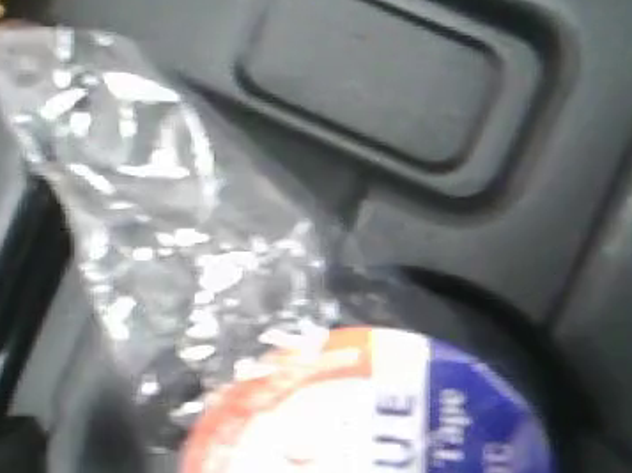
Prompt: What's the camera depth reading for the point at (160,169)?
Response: Depth: 12 centimetres.

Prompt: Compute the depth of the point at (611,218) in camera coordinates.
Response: Looks like 12 centimetres.

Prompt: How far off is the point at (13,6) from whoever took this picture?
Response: Around 14 centimetres.

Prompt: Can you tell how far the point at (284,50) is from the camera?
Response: Maybe 14 centimetres.

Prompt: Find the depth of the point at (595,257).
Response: About 13 centimetres.

